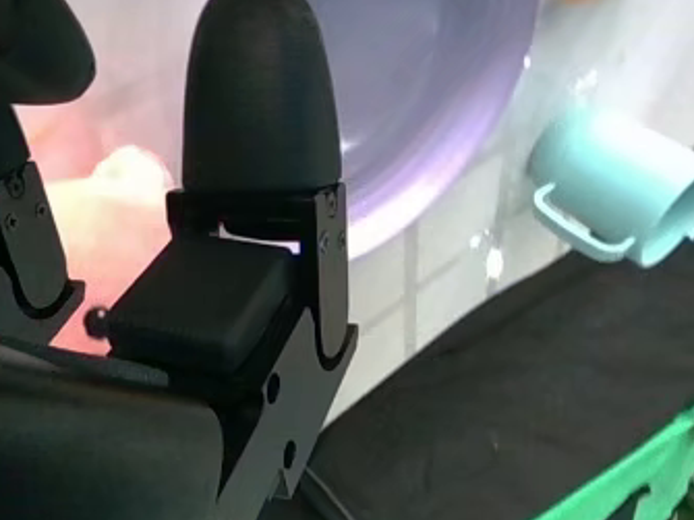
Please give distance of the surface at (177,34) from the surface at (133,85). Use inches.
1 in
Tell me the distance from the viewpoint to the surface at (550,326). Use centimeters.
104 cm
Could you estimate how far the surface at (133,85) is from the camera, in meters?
0.30 m
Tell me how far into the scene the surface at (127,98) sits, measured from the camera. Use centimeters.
31 cm
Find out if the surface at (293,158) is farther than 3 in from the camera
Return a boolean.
true
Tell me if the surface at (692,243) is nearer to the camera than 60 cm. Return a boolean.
false
